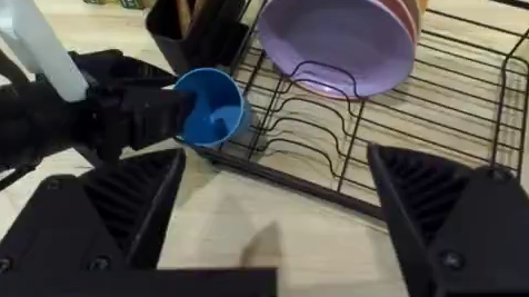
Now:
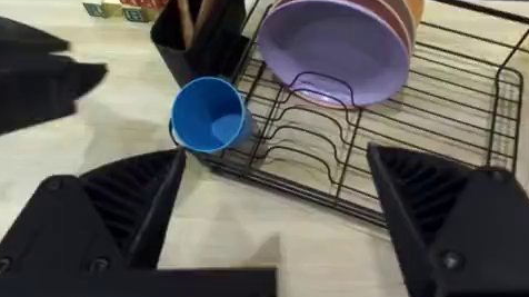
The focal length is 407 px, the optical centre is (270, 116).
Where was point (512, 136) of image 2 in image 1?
[519, 127]
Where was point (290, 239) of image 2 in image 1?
[291, 233]
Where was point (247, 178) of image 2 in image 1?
[246, 171]
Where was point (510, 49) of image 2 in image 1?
[518, 37]
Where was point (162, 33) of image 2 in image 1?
[158, 22]
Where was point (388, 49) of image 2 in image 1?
[392, 38]
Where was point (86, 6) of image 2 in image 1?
out of view
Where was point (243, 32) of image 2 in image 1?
[243, 20]
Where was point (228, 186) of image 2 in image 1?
[227, 179]
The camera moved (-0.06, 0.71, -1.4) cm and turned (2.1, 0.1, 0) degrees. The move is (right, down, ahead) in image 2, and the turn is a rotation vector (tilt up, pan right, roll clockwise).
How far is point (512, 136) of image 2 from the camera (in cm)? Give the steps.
In image 1: (519, 127)
Lens distortion: small
With the camera's turn undone = (519, 127) rotated by (-2.1, -0.1, 0) degrees = (518, 142)
Parallax in x = 518 - 512 = 6 px, too small to triangulate
Depth: about 52.4 cm
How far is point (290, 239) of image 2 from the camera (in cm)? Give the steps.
In image 1: (291, 233)
Lens distortion: small
With the camera's turn undone = (291, 233) rotated by (-2.1, -0.1, 0) degrees = (291, 249)
Parallax in y = 249 - 239 = 10 px
Pixels from centre = 249 - 116 = 133 px
Depth = (focal length * move down - pixels from centre * move ahead) / parallax = (407 * 0.71 - 133 * (-1.4)) / 10 = (288.97 - (-186.2)) / 10 = 475.17 / 10 = 47.5 cm
